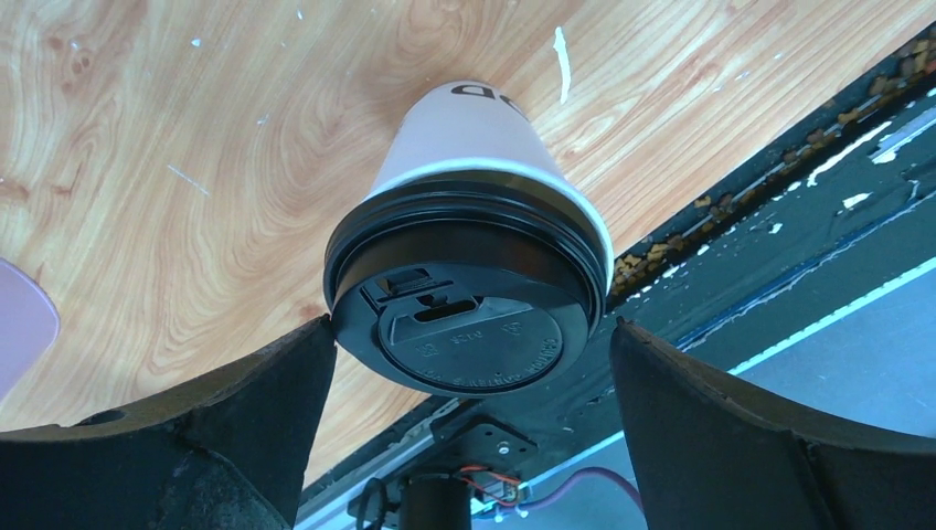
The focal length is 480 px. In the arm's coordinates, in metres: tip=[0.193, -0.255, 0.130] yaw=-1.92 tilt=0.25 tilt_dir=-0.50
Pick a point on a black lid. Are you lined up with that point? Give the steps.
Black lid: at (466, 278)
Where the gripper would land: (472, 325)
Offset right in the image ≈ -0.003 m
Offset up in the image ≈ 0.028 m
Image right, in the arm's axes = (cos(yaw), sin(yaw)) = (cos(-1.92), sin(-1.92)) = (-0.342, -0.940)
Image up, in the arm's axes = (-sin(yaw), cos(yaw)) = (0.940, -0.342)
Move = offset right × image right + offset up × image up = -0.003 × (-0.342, -0.940) + 0.028 × (0.940, -0.342) = (0.027, -0.007) m
Target = tip + move = (0.193, -0.255) + (0.027, -0.007) = (0.220, -0.262) m
Length of the move = √(0.027² + (-0.007)²) = 0.028 m
Lined up (within 0.02 m)? 0.028 ≥ 0.02, so no
